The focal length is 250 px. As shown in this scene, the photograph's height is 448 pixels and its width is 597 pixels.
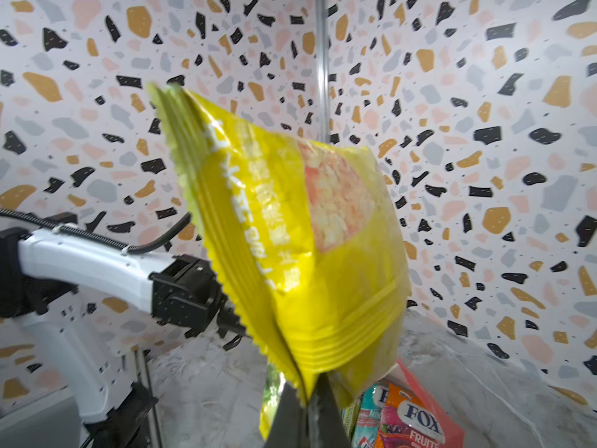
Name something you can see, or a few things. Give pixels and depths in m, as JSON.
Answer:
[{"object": "yellow packet", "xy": [294, 240], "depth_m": 0.068}]

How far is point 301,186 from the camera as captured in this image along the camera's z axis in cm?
7.3

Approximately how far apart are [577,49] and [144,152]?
930 mm

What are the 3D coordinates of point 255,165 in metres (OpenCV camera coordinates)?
(-0.011, -0.014, 0.067)

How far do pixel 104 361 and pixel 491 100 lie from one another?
878 millimetres

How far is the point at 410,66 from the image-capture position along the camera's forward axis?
673mm

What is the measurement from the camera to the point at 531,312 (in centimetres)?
57.5

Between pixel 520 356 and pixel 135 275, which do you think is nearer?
pixel 135 275

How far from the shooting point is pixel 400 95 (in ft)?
2.337

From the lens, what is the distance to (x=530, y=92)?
493 mm

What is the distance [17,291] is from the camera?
326mm

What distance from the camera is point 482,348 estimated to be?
2.234 feet

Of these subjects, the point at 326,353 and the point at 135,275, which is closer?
the point at 326,353

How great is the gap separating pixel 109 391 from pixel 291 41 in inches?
37.09

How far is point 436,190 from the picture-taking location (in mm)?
692

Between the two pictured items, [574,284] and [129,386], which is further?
[574,284]

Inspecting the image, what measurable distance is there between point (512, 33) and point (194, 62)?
73.7 centimetres

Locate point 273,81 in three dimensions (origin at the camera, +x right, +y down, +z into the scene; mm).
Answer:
(-78, -429, 824)
